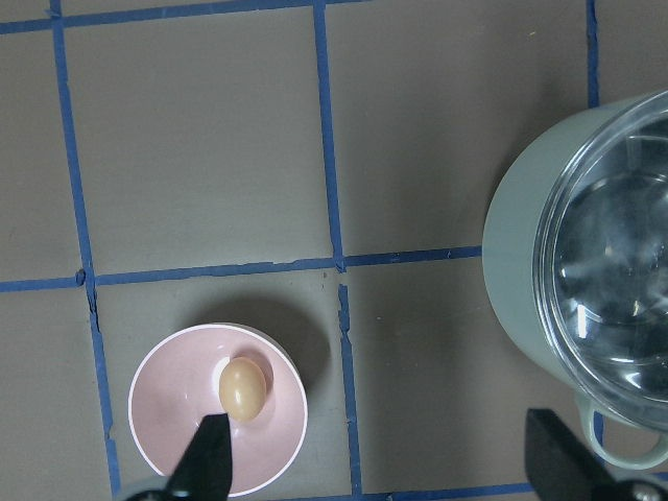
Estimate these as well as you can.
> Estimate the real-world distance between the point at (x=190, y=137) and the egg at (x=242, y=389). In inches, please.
9.3 in
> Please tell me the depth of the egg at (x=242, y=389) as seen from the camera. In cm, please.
43.1 cm
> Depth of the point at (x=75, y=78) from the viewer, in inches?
17.4 in
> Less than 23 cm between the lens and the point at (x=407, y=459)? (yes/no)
no
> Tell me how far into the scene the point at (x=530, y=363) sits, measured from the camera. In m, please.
0.463 m
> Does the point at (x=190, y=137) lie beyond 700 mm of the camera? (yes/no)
no
